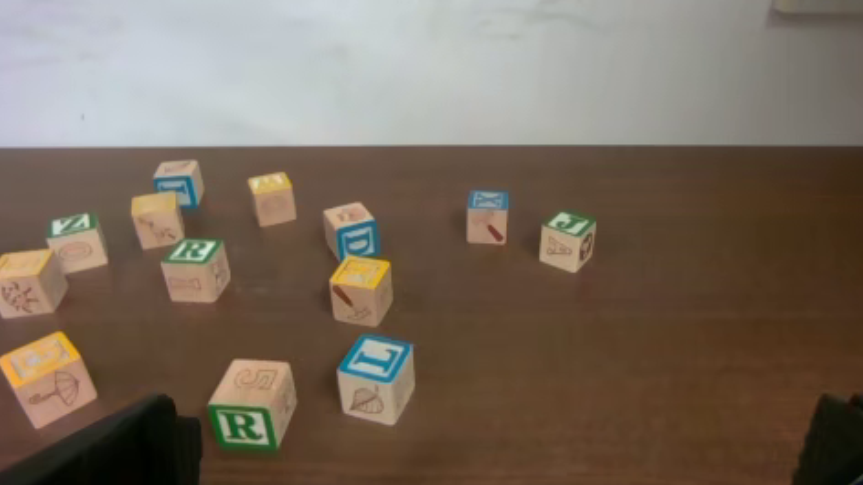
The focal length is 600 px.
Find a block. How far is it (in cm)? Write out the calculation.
Position in the image: (46, 372)
Endpoints: (31, 343), (66, 414)
Apparent size = √((66 - 31)² + (414 - 343)²) = 79 px
True size ≈ 4.1 cm
Distance from the camera = focal length · true size / apparent size = 600 · 4.1 / 79 = 31.1 cm
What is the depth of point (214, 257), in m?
0.390
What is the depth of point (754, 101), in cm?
62.4
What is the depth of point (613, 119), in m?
0.628
